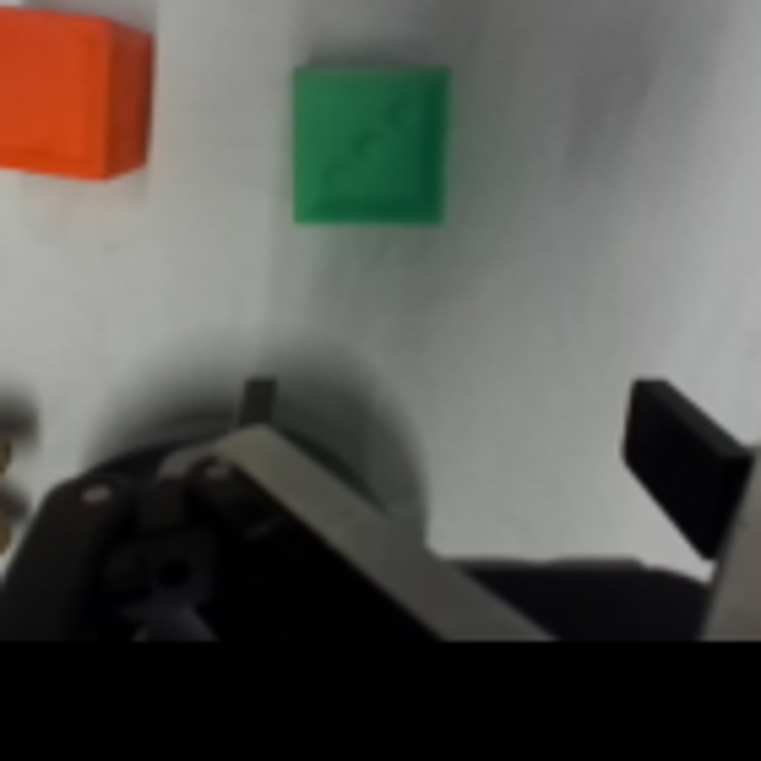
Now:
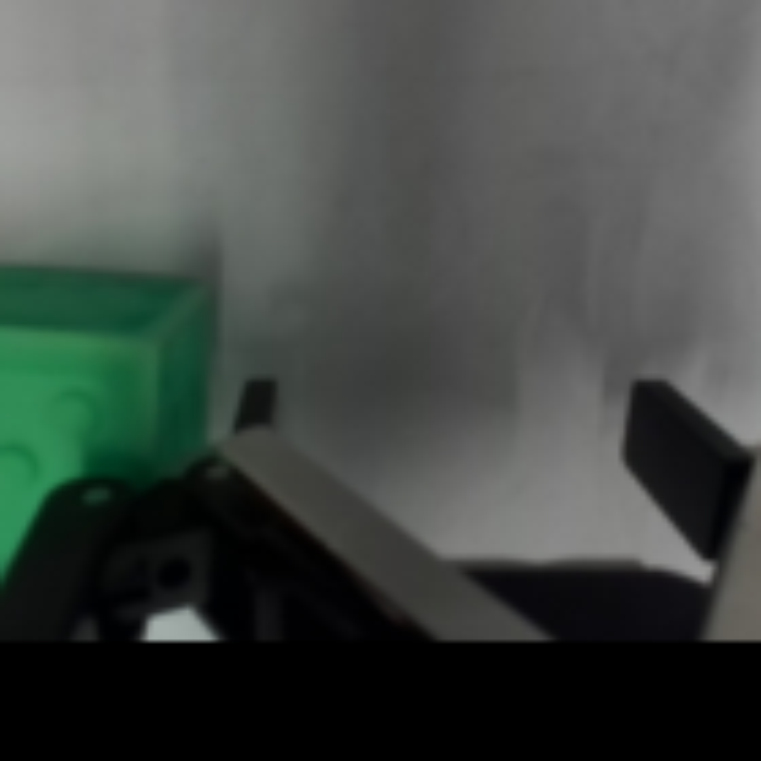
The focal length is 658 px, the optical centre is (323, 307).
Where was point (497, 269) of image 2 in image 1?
[542, 97]
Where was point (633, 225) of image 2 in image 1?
[625, 82]
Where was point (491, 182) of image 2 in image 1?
[547, 44]
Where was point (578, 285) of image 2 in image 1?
[588, 114]
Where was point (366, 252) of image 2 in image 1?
[469, 77]
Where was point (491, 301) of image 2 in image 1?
[536, 117]
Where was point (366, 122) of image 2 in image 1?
out of view
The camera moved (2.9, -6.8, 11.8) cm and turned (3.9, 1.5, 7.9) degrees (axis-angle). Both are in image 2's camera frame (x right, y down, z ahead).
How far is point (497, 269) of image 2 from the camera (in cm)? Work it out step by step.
In image 1: (542, 97)
Lens distortion: small
With the camera's turn undone = (542, 97) rotated by (-3.9, -1.5, -7.9) degrees = (492, 121)
Parallax in y = 121 - 269 = -148 px
Pixels from centre = 121 - 307 = -186 px
Depth = (focal length * move down - pixels from centre * move ahead) / parallax = (658 * (-6.8) - (-186) * 11.8) / (-148) = (-4474.4 - (-2194.8)) / (-148) = -2279.6 / (-148) = 15.4 cm
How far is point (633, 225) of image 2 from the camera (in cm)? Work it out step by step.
In image 1: (625, 82)
Lens distortion: small
With the camera's turn undone = (625, 82) rotated by (-3.9, -1.5, -7.9) degrees = (569, 96)
Parallax in y = 96 - 225 = -129 px
Pixels from centre = 96 - 307 = -211 px
Depth = (focal length * move down - pixels from centre * move ahead) / parallax = (658 * (-6.8) - (-211) * 11.8) / (-129) = (-4474.4 - (-2489.8)) / (-129) = -1984.6 / (-129) = 15.4 cm
